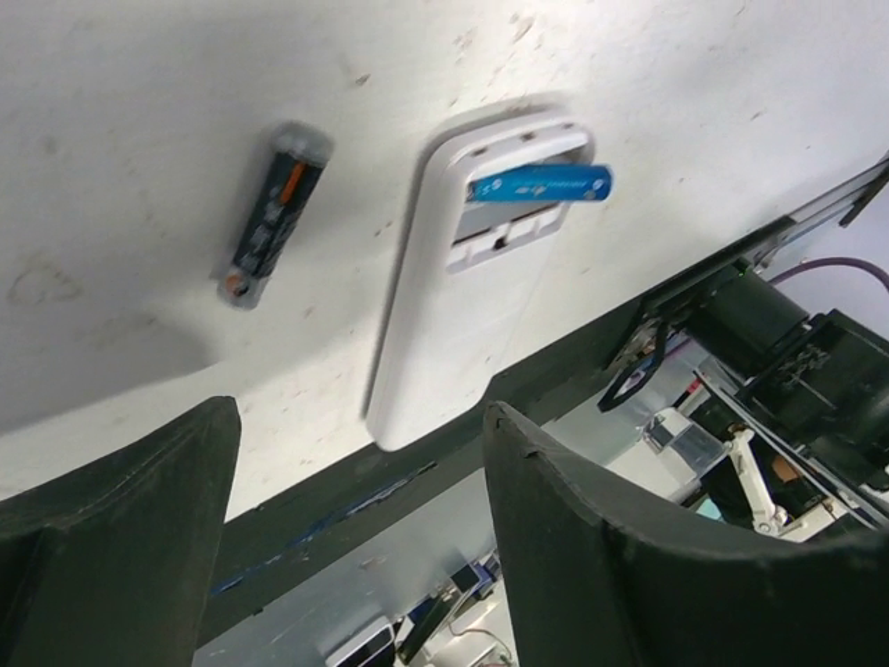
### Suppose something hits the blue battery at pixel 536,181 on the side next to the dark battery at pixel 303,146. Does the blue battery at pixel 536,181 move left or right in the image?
Right.

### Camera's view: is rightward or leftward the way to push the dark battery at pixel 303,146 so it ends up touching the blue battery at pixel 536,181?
Rightward.

